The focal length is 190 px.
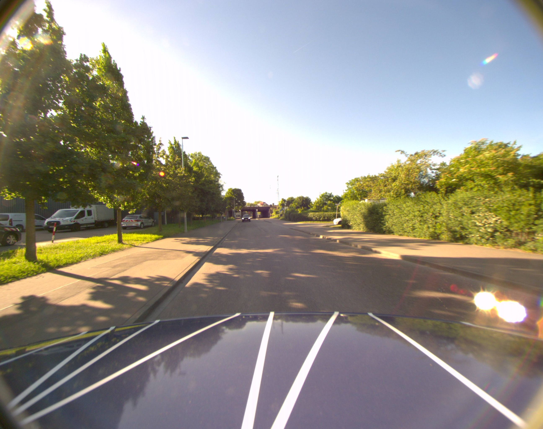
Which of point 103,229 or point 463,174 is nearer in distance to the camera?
point 463,174

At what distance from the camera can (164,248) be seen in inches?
379

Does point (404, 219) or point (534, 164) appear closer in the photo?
point (534, 164)

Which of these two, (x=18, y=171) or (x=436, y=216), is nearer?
(x=18, y=171)

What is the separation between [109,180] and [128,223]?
51.8 ft

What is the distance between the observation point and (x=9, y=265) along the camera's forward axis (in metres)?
5.98

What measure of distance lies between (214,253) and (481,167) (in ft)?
37.2

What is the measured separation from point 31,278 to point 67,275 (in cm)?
68

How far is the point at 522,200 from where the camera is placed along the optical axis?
242 inches

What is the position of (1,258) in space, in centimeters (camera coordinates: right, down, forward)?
(-961, 148, 676)

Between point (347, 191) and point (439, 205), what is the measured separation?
2304 inches

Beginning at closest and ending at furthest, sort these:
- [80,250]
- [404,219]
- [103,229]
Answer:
1. [80,250]
2. [404,219]
3. [103,229]

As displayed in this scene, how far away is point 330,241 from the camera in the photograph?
10617 millimetres

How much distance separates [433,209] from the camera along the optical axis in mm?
8825

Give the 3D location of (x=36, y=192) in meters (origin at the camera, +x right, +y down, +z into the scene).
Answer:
(-6.30, -0.65, 5.09)

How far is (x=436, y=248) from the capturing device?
6965mm

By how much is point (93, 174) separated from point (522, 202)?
12.9 m

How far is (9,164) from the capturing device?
4.48 metres

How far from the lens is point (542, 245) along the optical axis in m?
5.73

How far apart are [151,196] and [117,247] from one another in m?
4.16

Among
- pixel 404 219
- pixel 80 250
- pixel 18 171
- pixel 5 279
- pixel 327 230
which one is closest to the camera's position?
pixel 18 171

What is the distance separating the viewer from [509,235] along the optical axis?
657 cm

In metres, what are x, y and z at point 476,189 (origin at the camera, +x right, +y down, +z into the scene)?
(7.79, -1.04, 7.27)
